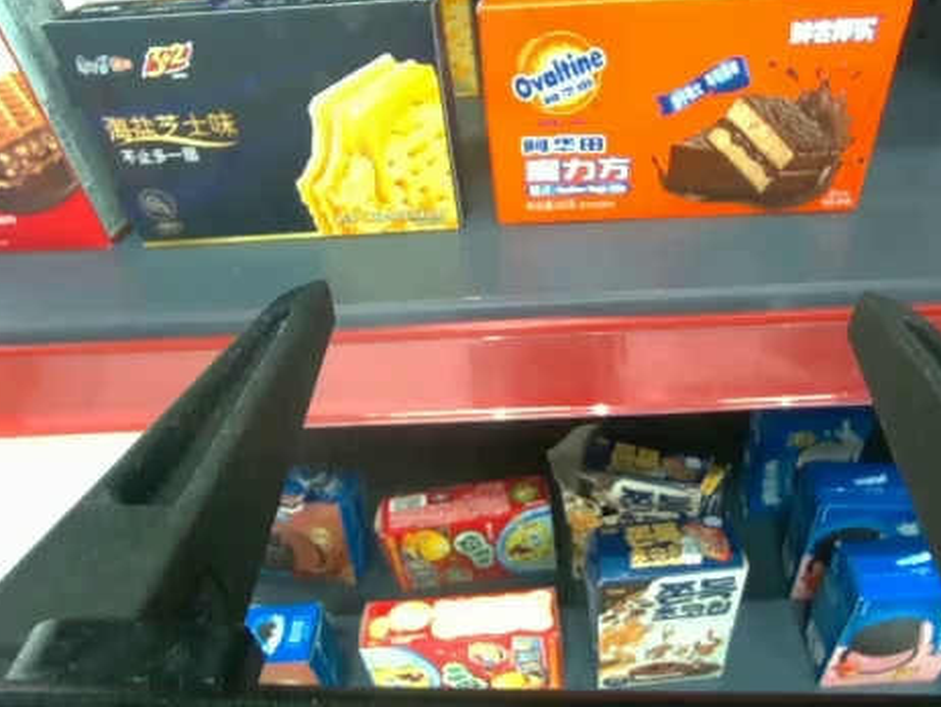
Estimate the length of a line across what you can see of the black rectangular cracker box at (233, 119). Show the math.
Real span ≈ 15.4 cm
Edge pixels: (92, 128), (446, 106)
Apparent span = sqrt((446 - 92)^2 + (128 - 106)^2) = 355 px
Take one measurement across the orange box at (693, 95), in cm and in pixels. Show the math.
Real span ≈ 16.5 cm
Edge pixels: (484, 104), (887, 88)
Apparent span = sqrt((887 - 484)^2 + (104 - 88)^2) = 403 px
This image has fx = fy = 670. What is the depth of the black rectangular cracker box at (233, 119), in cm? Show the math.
Depth = focal length * real span / apparent span = 670 * 15.4 / 355 = 29.1 cm
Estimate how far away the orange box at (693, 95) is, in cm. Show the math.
Depth = focal length * real span / apparent span = 670 * 16.5 / 403 = 27.4 cm
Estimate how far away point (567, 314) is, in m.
0.27
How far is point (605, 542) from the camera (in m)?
0.45
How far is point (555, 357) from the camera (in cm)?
26.3
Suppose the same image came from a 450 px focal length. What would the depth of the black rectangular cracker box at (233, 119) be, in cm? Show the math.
Depth = focal length * real span / apparent span = 450 * 15.4 / 355 = 19.5 cm
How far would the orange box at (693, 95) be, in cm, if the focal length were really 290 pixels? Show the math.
Depth = focal length * real span / apparent span = 290 * 16.5 / 403 = 11.9 cm
